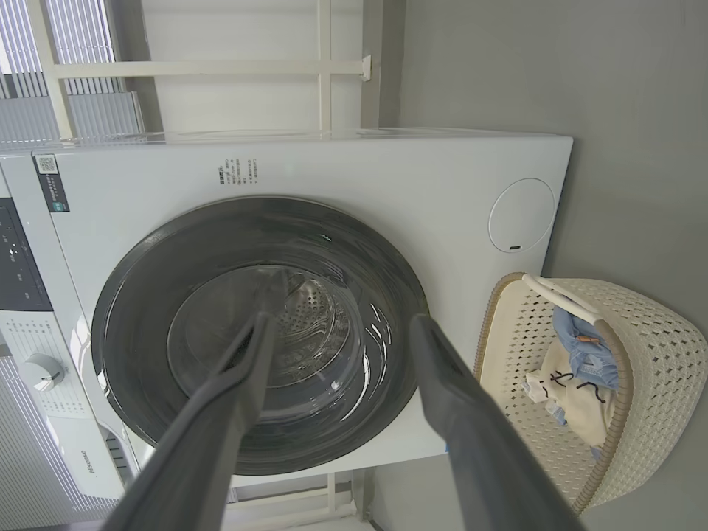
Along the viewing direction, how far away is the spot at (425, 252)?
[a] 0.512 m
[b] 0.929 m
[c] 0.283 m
[a] 0.512 m
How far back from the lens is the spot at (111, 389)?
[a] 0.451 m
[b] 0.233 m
[a] 0.451 m
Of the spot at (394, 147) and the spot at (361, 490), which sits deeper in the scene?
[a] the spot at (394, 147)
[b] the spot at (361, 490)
[b] the spot at (361, 490)
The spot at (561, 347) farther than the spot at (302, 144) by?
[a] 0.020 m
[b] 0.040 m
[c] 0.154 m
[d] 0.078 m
[d] 0.078 m
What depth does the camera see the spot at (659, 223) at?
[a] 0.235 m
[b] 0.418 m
[b] 0.418 m
